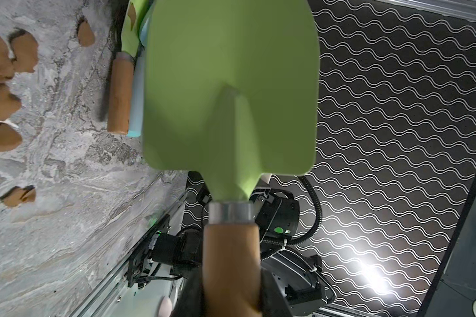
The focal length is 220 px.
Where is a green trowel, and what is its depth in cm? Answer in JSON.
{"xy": [232, 72], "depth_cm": 9.5}
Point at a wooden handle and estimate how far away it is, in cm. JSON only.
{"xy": [232, 315], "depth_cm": 7.3}
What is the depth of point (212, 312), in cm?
7.5
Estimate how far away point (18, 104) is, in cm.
16.2
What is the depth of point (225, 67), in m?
0.095
